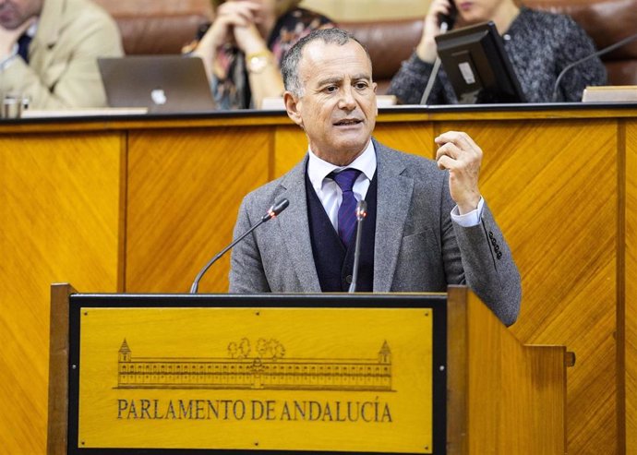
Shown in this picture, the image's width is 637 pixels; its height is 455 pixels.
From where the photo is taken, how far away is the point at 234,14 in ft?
26.3

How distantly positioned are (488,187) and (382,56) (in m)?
2.85

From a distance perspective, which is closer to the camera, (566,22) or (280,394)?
(280,394)

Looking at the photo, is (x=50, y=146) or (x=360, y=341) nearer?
(x=360, y=341)

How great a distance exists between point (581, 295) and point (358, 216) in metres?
1.46

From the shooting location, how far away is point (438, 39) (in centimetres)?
666

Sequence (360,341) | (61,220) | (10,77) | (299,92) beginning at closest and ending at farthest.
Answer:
(360,341) < (299,92) < (61,220) < (10,77)

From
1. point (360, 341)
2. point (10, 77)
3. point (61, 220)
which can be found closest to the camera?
point (360, 341)

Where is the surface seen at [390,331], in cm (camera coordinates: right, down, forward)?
(11, 16, 365)

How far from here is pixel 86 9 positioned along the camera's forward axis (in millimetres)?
8195

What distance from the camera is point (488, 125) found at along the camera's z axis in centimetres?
595

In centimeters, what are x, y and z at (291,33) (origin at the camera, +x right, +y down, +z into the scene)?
(-9, -64, 804)

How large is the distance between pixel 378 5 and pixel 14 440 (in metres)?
4.16

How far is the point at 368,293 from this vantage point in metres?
3.68

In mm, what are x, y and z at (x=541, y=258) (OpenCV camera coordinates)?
(525, 74, 5766)

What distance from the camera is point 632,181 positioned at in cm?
568

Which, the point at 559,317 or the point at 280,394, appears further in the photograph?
the point at 559,317

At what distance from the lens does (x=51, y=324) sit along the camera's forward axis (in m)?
3.88

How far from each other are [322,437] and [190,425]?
218mm

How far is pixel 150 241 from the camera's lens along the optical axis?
6.33 meters

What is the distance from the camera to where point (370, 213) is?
16.1 ft

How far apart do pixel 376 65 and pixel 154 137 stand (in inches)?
94.6

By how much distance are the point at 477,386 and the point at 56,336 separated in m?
0.70
